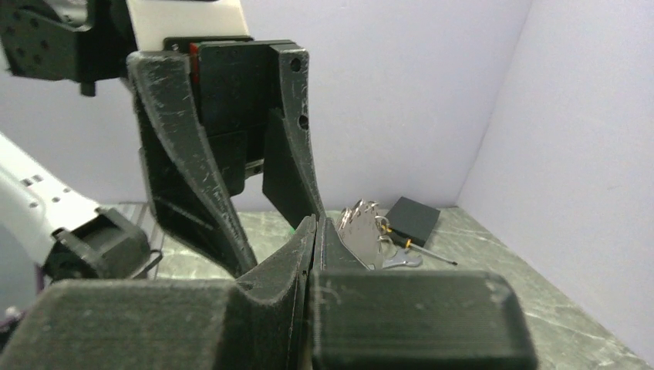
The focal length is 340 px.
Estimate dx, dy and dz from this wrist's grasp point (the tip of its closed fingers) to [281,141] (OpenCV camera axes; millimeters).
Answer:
(-24, -43, 44)

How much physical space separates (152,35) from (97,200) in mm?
613

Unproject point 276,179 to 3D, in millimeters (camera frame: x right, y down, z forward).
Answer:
(-35, -2, 210)

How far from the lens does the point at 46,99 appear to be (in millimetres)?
524

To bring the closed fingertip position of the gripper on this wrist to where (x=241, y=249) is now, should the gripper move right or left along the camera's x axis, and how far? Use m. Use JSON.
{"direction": "left", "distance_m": 0.039}

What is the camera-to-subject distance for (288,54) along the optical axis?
0.589 ft

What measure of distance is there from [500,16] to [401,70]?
0.796 feet

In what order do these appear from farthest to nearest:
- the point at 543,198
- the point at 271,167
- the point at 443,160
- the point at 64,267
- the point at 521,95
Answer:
the point at 443,160 → the point at 521,95 → the point at 543,198 → the point at 64,267 → the point at 271,167

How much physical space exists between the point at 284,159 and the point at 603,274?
643 mm

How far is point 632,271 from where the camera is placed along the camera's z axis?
20.91 inches

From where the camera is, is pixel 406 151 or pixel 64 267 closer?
pixel 64 267

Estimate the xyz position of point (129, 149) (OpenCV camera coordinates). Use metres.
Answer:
(-0.364, -0.062, 0.595)

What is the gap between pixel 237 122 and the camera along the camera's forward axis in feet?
0.614

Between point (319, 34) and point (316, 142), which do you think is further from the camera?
point (316, 142)

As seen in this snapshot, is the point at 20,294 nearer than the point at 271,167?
No

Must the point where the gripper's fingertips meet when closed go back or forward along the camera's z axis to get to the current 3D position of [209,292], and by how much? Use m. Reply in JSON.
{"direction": "back", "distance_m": 0.117}

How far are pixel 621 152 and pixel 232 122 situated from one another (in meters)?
0.647

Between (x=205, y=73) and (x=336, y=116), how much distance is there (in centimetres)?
53.7

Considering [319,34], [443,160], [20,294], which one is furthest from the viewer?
[443,160]

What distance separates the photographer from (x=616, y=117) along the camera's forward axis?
556 mm

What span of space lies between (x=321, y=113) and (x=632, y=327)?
2.096ft

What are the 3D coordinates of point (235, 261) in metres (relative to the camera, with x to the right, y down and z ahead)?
(-0.048, 0.039, 0.165)

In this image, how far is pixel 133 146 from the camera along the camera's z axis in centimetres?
59.6

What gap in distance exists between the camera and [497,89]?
2.574 feet

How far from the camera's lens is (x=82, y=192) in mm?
619

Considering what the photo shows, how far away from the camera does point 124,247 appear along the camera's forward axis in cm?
35.1

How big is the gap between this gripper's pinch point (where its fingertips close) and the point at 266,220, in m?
0.547
